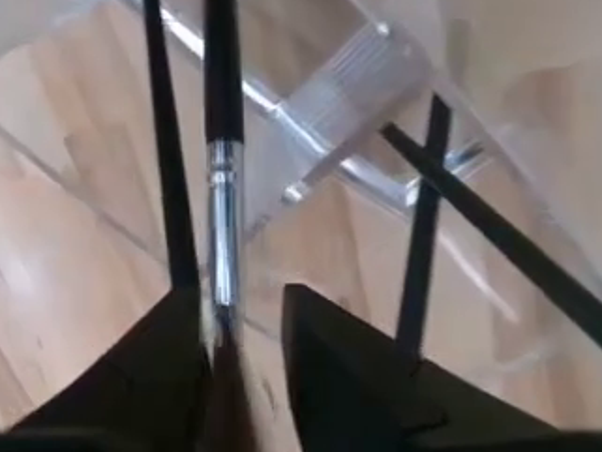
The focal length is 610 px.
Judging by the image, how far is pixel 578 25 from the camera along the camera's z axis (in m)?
0.167

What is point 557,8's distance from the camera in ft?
0.544

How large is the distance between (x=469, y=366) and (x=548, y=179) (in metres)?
0.080

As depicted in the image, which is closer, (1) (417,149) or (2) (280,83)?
(1) (417,149)

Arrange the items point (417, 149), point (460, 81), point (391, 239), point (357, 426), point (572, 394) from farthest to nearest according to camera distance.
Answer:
1. point (572, 394)
2. point (391, 239)
3. point (460, 81)
4. point (417, 149)
5. point (357, 426)

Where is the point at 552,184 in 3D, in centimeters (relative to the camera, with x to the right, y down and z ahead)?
(7.2, -1.2, 19.3)

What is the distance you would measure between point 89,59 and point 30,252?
9.7cm

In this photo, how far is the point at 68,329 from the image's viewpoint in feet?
0.875

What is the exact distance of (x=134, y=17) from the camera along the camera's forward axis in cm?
18.1

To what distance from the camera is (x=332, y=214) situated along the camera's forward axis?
210 mm

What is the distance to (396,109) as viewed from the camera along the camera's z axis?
18.6 cm

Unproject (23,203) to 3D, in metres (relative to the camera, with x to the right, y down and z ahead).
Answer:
(-0.112, -0.009, 0.230)

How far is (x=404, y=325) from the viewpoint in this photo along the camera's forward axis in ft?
0.480

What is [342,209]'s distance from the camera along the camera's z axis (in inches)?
8.20

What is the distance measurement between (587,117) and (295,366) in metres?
0.126

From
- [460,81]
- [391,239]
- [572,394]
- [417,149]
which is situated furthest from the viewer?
[572,394]

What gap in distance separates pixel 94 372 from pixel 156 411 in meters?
0.012

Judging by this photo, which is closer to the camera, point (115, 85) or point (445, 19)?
point (445, 19)

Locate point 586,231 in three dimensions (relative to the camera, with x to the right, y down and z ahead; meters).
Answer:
(0.083, 0.001, 0.199)

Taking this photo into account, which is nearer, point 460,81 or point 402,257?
point 460,81

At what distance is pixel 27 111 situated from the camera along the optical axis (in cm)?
20.6

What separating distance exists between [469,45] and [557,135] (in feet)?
0.119
